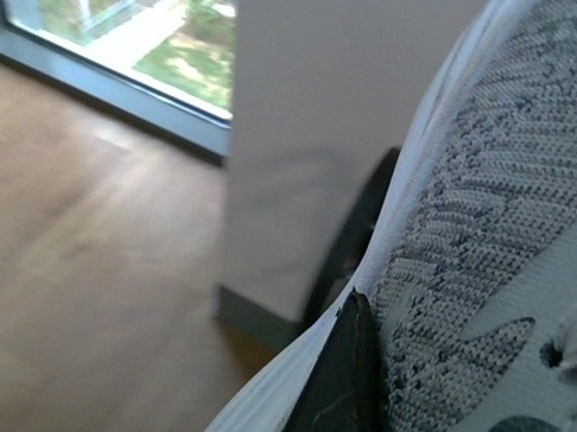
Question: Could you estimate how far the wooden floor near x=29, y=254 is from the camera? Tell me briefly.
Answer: Depth: 1054mm.

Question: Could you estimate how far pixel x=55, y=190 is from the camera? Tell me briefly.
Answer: Depth: 1166mm.

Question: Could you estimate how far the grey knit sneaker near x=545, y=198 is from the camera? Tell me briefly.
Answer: Depth: 75mm.

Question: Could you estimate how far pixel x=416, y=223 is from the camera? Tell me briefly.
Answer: Depth: 94mm.

